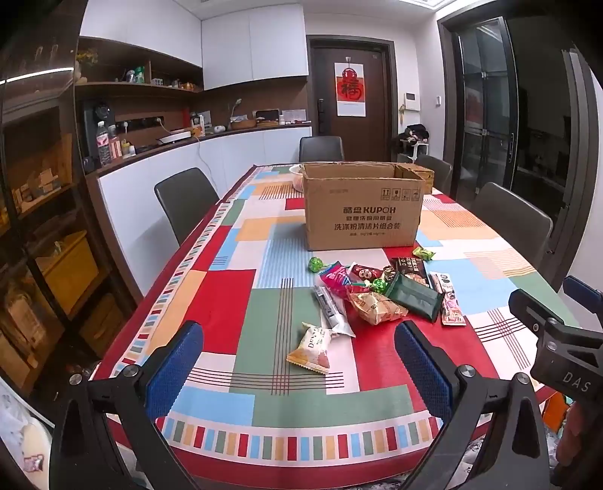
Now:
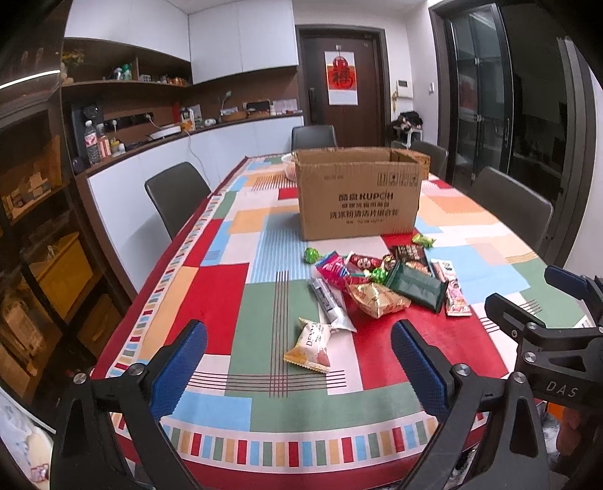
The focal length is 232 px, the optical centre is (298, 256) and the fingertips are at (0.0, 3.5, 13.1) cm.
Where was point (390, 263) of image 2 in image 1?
[390, 274]
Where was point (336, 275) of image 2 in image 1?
[338, 284]
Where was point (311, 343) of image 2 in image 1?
[313, 345]
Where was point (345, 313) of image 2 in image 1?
[345, 319]
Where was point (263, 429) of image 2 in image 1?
[264, 425]
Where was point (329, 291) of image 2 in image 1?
[331, 299]
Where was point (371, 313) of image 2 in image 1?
[370, 320]
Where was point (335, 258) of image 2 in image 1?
[338, 268]
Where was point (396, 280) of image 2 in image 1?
[395, 291]
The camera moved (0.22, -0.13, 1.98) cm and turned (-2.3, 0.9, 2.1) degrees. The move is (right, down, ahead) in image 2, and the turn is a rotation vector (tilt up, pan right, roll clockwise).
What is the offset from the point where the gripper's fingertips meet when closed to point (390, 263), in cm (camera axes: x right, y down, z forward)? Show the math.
Match in image 1: (390, 274)
Lens distortion: small
Without the rotation = (390, 274) rotated by (2.3, -0.9, -2.1) degrees = (386, 261)
Disparity in x = 386 - 390 = -4 px, too small to triangulate
Estimated depth: about 33.4 cm
Right of the camera: about 14.0 cm
Down from the camera: about 1.1 cm
Offset = (right, down, depth) - fingertips = (14.0, 1.1, 33.4) - (0.0, 3.5, 13.1) = (14.0, -2.4, 20.3) cm
Would the fingertips close on that exact spot? no
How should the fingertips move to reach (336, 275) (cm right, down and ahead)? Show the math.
Match in image 1: (338, 284)
Lens distortion: small
Without the rotation = (338, 284) rotated by (2.3, -0.9, -2.1) degrees = (335, 273)
Disparity in y = 273 - 275 = -2 px, too small to triangulate
Estimated depth: about 31.8 cm
Right of the camera = (x - centre x) * depth / focal length = (336 - 298) * 31.8 / 232 = 5.2 cm
Down from the camera = (y - centre y) * depth / focal length = (275 - 256) * 31.8 / 232 = 2.6 cm
Offset = (right, down, depth) - fingertips = (5.2, 2.6, 31.8) - (0.0, 3.5, 13.1) = (5.2, -0.9, 18.7) cm
Would the fingertips close on that exact spot? no
